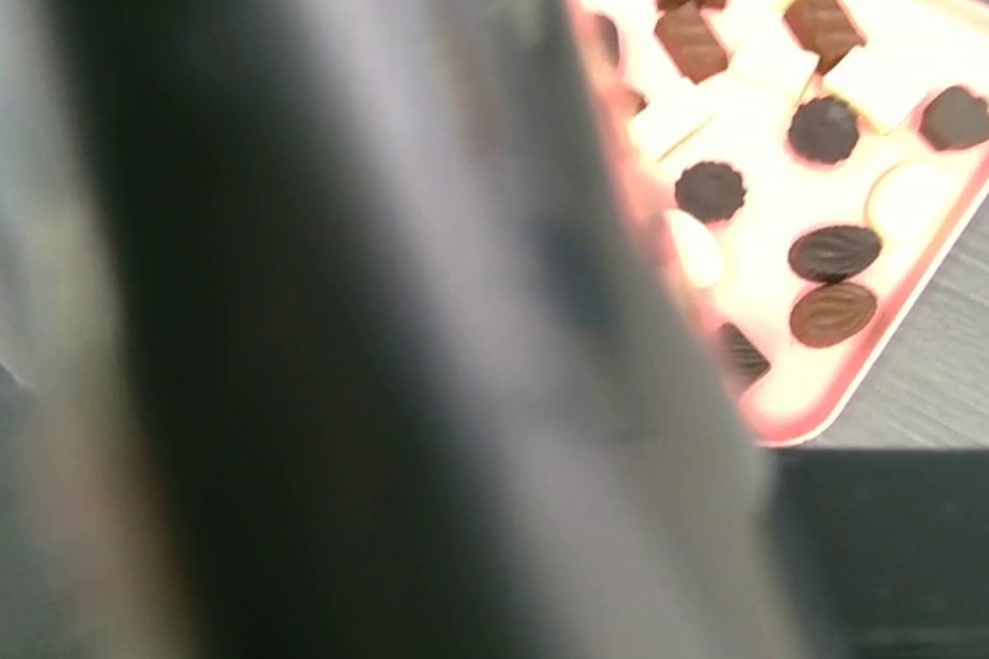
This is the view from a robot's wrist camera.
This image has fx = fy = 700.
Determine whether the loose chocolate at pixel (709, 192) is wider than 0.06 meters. no
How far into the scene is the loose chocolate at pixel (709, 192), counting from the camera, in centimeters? about 30.3 centimeters
